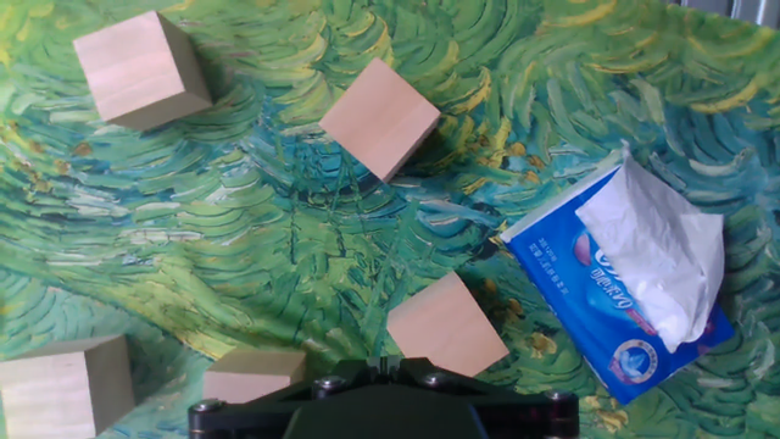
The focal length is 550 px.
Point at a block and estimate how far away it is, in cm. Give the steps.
Pixel: (380, 120)
Opposite edges: (346, 90), (414, 149)
Apparent span = √((414 − 346)² + (149 − 90)²) = 90 px
Real span ≈ 6.1 cm
Distance from the camera = focal length × real span / apparent span = 550 × 6.1 / 90 = 37.3 cm
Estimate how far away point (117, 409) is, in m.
0.407
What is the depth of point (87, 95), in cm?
43.1
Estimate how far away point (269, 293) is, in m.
0.428
